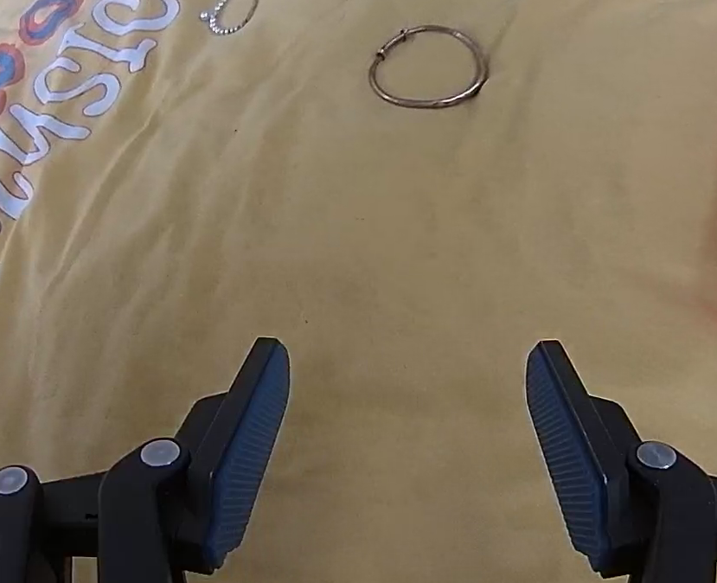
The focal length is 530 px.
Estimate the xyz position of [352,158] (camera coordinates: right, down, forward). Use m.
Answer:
(-0.004, -0.070, 0.277)

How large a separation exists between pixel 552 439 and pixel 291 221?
0.647 feet

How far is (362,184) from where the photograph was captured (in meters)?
0.269

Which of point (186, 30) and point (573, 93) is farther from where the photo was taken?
point (186, 30)

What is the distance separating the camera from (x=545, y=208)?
0.789ft

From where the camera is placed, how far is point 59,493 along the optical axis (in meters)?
0.076

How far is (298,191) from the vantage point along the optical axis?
275 mm

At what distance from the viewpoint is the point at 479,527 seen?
0.190 meters

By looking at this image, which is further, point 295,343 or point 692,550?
point 295,343

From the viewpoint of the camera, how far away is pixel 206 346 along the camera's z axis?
0.806ft

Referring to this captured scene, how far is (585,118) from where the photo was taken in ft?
0.837

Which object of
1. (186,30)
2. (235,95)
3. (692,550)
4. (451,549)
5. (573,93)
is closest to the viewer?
(692,550)

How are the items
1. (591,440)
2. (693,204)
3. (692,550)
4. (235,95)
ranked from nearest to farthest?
(692,550)
(591,440)
(693,204)
(235,95)

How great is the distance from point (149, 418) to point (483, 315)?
0.161 meters

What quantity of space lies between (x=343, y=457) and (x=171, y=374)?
9.1 centimetres

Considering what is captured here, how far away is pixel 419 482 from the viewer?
0.666 ft

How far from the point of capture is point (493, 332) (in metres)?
0.222

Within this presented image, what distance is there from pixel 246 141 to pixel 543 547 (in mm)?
259

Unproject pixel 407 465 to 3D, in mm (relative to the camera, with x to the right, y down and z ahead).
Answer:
(19, 70, 207)

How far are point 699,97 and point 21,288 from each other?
1.367 feet

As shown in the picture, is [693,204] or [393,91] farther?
[393,91]

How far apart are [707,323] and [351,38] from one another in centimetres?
26.9

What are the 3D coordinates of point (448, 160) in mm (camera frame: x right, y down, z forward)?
(46, -67, 265)
